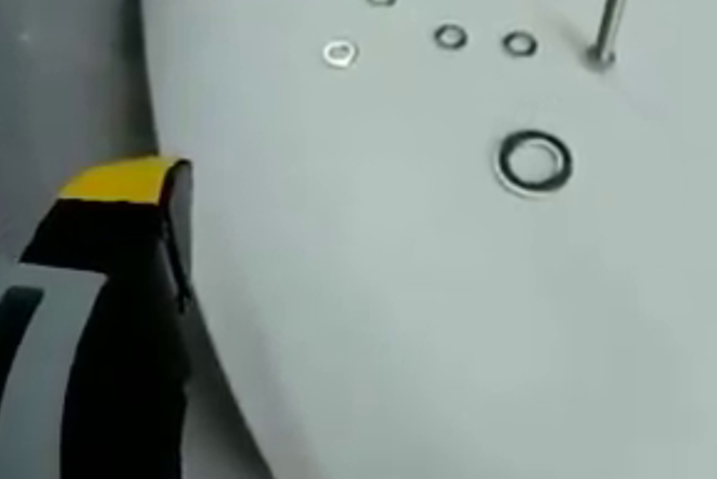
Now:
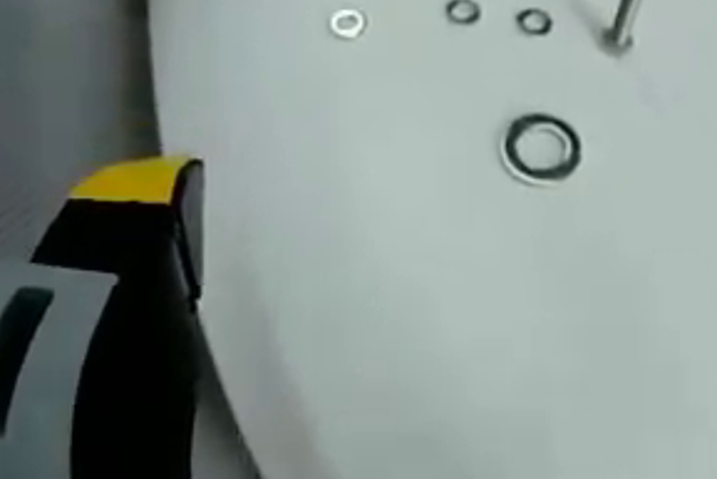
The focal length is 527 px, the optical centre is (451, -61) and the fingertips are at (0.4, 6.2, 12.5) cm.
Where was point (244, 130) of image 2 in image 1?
[237, 163]
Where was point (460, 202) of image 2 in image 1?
[456, 217]
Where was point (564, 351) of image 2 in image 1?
[566, 355]
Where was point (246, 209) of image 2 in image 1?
[241, 238]
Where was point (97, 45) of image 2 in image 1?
[95, 87]
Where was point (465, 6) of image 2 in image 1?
[452, 32]
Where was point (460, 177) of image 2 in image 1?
[451, 197]
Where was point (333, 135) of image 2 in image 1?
[329, 160]
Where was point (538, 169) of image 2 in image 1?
[531, 182]
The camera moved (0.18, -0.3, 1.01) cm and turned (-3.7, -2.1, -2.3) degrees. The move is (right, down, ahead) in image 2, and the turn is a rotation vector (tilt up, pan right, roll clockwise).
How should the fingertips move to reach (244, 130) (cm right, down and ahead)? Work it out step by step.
Match in image 1: (237, 163)
Lens distortion: too large to triangulate
Depth by eye ≈ 21.7 cm
Right of the camera ≈ -9.5 cm
Down from the camera ≈ 8.8 cm
Offset = (right, down, depth) - fingertips = (-9.5, 8.8, 21.7) - (0.4, 6.2, 12.5) = (-9.9, 2.6, 9.2) cm
Is that point where the fingertips would close? no
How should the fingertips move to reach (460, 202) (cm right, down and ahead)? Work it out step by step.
Match in image 1: (456, 217)
Lens distortion: too large to triangulate
Depth by eye ≈ 19.5 cm
Right of the camera ≈ 0.4 cm
Down from the camera ≈ 10.7 cm
Offset = (right, down, depth) - fingertips = (0.4, 10.7, 19.5) - (0.4, 6.2, 12.5) = (0.0, 4.5, 7.0) cm
Is that point where the fingertips would close? no
